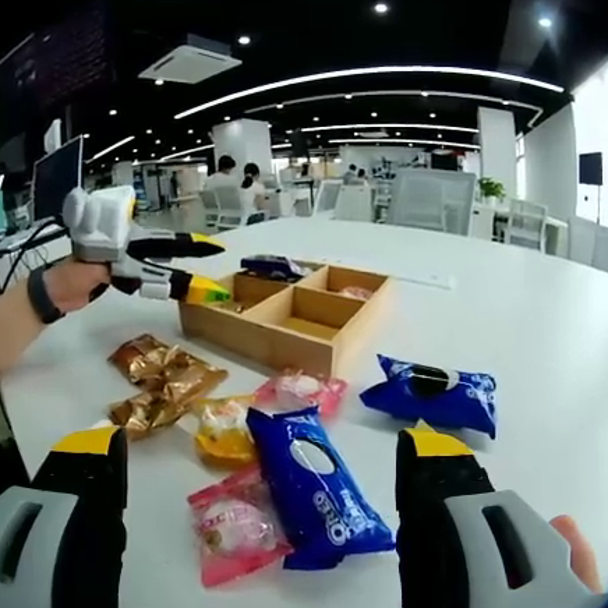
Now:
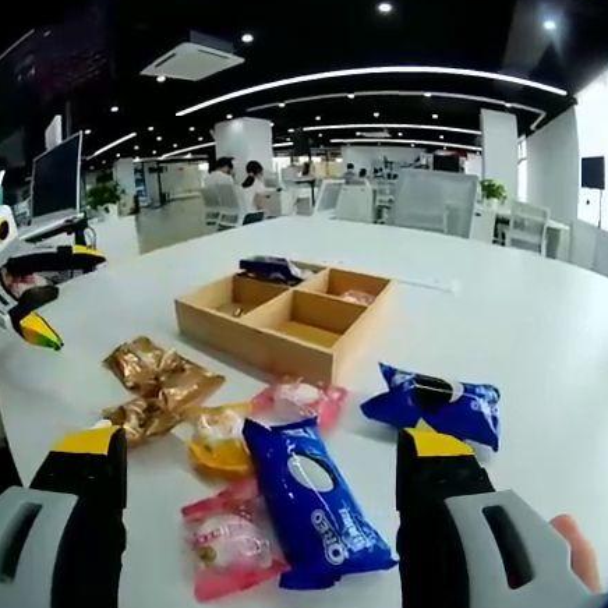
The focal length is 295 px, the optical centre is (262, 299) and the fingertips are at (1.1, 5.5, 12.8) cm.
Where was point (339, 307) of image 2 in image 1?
[338, 303]
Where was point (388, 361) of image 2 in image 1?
[386, 353]
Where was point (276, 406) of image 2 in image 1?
[278, 397]
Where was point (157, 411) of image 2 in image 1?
[163, 404]
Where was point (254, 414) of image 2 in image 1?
[257, 404]
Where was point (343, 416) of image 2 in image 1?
[343, 405]
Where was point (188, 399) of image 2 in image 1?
[193, 392]
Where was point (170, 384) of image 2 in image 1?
[175, 378]
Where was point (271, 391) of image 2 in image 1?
[272, 383]
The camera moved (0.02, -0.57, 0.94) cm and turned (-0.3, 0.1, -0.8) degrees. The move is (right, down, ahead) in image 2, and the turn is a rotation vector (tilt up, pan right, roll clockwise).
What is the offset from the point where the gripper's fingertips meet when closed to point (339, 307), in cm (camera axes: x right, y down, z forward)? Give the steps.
In image 1: (338, 303)
Lens distortion: small
Without the rotation = (338, 303) rotated by (0.3, -0.1, 0.8) degrees = (337, 303)
Disparity in y = 303 - 307 = -4 px, too small to triangulate
Depth ≈ 31.7 cm
Right of the camera ≈ 8.5 cm
Down from the camera ≈ 0.9 cm
Offset = (right, down, depth) - fingertips = (8.5, 0.9, 31.7) - (1.1, 5.5, 12.8) = (7.4, -4.6, 18.9) cm
Would the fingertips close on that exact spot? no
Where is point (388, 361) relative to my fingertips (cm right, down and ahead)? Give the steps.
In image 1: (386, 353)
Lens distortion: small
Without the rotation = (386, 353) rotated by (0.3, -0.1, 0.8) degrees = (385, 353)
Disparity in y = 353 - 361 = -8 px, too small to triangulate
Depth ≈ 27.8 cm
Right of the camera ≈ 12.9 cm
Down from the camera ≈ 6.5 cm
Offset = (right, down, depth) - fingertips = (12.9, 6.5, 27.8) - (1.1, 5.5, 12.8) = (11.8, 1.0, 15.0) cm
Would the fingertips close on that exact spot? no
